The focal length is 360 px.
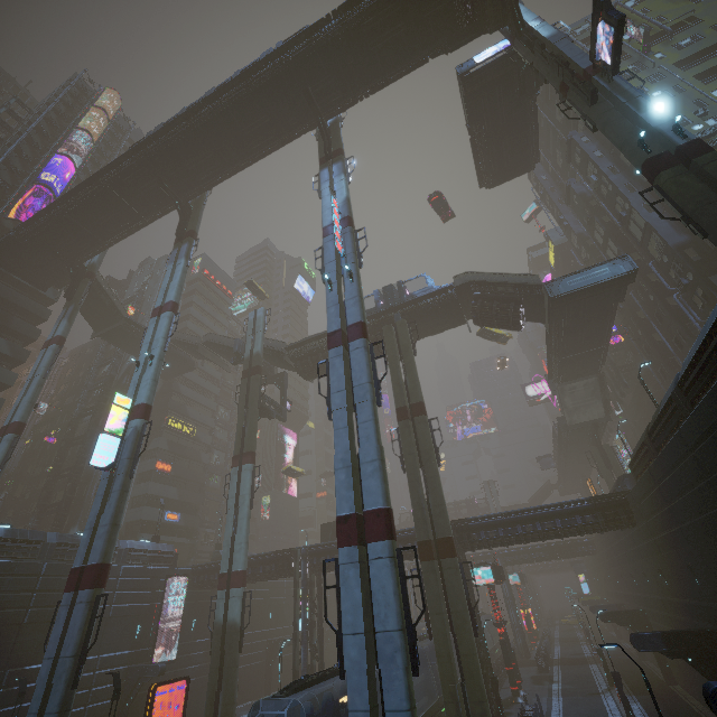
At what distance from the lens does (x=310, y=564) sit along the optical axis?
1257 inches

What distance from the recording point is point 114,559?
30812 millimetres

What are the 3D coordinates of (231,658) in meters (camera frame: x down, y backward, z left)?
(19.63, -23.48, 8.33)

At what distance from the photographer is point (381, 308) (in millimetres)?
34719

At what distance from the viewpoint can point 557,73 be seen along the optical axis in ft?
68.5

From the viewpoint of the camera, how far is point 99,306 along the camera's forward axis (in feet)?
142

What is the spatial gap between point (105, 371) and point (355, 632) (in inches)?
2175

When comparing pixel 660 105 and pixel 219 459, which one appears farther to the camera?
pixel 219 459

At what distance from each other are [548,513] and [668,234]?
78.0 ft

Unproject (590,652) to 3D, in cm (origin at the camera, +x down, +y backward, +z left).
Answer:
(3671, -4475, -2902)

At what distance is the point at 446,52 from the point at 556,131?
26529 mm

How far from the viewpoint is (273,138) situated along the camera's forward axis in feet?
102

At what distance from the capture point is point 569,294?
27609 millimetres

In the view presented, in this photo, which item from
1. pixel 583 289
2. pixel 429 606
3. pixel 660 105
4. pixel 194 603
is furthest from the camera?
pixel 194 603

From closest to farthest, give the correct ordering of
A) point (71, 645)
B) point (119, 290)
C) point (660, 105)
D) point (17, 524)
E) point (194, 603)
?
point (71, 645) < point (660, 105) < point (194, 603) < point (17, 524) < point (119, 290)

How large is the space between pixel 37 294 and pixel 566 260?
7399 centimetres

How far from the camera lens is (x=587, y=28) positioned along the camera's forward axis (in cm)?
4131

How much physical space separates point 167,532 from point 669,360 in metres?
60.0

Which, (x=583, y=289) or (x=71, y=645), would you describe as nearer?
(x=71, y=645)

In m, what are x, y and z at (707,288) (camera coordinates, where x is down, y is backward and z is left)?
(-4.95, -25.36, -24.69)

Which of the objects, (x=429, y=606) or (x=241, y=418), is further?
(x=241, y=418)

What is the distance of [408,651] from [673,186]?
19836 mm

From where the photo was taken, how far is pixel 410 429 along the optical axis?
2564cm
